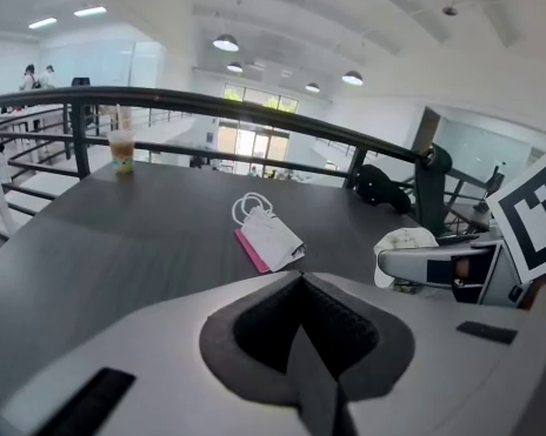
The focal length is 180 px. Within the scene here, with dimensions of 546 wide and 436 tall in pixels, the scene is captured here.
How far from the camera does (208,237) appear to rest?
0.373 m

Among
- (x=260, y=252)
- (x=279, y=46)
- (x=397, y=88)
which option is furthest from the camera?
(x=279, y=46)

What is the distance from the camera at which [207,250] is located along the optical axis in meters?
0.344

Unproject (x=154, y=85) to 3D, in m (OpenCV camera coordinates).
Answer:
(-3.271, -3.289, 3.540)

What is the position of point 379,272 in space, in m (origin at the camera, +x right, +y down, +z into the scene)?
(0.114, 0.063, 0.175)

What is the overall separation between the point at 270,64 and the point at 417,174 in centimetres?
666.4

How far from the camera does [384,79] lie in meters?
3.523

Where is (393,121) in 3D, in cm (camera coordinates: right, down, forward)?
(324.7, -254.9, 369.4)

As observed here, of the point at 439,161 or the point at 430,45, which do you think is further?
the point at 430,45

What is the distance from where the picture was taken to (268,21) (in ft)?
10.166

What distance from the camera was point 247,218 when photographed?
378 mm

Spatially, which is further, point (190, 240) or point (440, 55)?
point (440, 55)

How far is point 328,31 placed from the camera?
2932 millimetres

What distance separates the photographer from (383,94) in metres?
3.746

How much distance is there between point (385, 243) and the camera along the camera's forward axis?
0.575 ft

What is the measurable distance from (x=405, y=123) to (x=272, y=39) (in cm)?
480.2

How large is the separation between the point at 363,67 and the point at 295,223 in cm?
670.2

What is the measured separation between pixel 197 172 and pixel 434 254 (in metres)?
0.685

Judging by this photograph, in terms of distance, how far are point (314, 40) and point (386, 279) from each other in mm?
6229

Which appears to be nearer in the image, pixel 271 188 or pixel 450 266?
pixel 450 266

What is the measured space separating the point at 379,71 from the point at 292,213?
6066mm

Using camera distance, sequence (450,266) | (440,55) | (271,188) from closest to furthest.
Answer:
(450,266)
(271,188)
(440,55)

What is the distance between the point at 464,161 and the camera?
3135mm
